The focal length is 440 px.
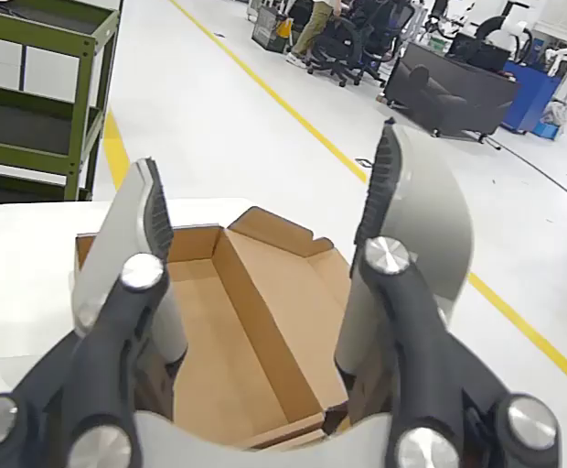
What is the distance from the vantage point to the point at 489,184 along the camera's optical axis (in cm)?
298.4

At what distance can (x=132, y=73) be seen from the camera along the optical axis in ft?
8.715

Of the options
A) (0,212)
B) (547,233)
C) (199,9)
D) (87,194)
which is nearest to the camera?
(0,212)

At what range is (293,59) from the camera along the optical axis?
13.473 feet

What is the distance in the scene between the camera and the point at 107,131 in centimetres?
204.5

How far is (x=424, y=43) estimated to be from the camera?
3853mm

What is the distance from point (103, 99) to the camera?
1.338 metres

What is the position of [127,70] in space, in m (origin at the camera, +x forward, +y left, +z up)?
(2.677, 1.007, 1.039)

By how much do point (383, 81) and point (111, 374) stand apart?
4664 millimetres

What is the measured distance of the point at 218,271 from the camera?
0.695 meters

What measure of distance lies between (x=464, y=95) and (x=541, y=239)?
1.390 m

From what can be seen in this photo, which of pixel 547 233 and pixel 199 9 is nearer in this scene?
pixel 547 233

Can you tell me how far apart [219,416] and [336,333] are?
0.660 feet

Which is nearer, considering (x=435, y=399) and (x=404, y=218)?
(x=435, y=399)

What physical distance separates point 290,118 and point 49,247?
2.362m

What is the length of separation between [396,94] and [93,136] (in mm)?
3138

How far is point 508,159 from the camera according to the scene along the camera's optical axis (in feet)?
11.690

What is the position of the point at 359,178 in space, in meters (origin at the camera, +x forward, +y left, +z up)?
(2.440, -0.424, 0.312)

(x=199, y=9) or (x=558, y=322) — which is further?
(x=199, y=9)

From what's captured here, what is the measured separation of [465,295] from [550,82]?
3.308 metres

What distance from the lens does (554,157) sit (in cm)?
401.9

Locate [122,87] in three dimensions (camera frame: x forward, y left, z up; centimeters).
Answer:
(247.1, 95.4, 85.1)

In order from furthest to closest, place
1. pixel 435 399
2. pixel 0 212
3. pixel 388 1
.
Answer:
1. pixel 388 1
2. pixel 0 212
3. pixel 435 399
